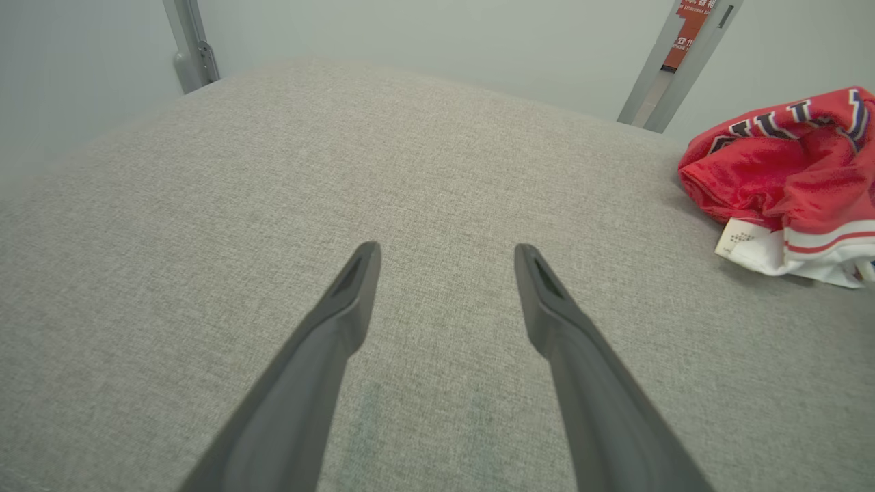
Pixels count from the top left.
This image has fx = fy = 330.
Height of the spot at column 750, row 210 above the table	0.6 inches.
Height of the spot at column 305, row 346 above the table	3.6 inches.
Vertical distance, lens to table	6.4 inches.
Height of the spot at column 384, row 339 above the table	0.0 inches.
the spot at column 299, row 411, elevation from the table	3.6 inches.
